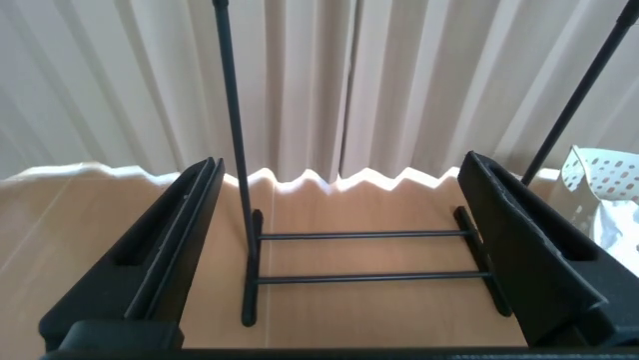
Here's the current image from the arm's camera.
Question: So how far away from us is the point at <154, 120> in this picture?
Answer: 44.5 inches

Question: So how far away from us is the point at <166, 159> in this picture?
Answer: 49.3 inches

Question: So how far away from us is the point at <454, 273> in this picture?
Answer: 41.0 inches

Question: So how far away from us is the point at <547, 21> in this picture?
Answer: 38.3 inches

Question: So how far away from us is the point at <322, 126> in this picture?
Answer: 45.9 inches

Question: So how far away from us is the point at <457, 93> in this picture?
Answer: 43.7 inches

